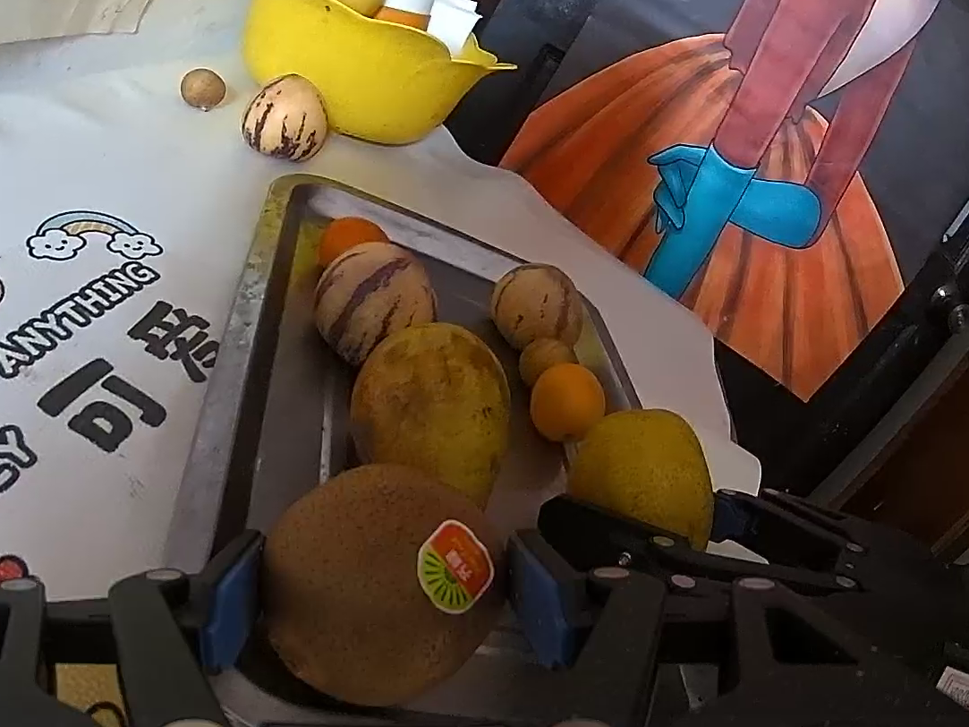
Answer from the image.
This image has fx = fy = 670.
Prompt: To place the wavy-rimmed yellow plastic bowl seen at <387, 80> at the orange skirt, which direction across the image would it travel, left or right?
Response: Right.

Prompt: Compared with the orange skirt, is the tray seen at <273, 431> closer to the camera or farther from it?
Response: Closer.

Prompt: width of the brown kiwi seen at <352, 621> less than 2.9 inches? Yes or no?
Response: Yes.

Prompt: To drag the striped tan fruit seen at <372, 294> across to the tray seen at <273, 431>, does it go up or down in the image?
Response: Down.

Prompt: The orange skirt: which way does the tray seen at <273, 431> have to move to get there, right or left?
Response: Right.

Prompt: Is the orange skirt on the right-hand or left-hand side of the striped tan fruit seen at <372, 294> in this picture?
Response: Right.

